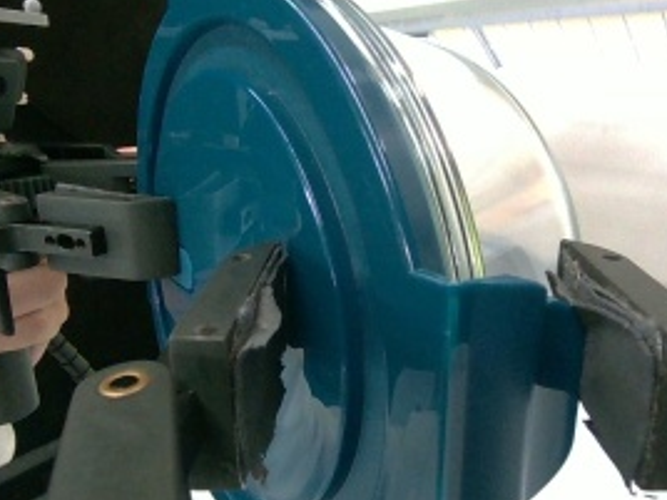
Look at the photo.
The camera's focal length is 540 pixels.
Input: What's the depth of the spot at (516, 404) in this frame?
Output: 0.073 m
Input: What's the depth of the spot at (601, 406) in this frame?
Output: 0.077 m
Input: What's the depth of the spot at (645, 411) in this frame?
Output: 0.066 m
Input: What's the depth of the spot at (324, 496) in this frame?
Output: 0.100 m
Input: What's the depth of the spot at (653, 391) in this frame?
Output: 0.065 m
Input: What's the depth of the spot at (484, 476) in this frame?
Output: 0.073 m
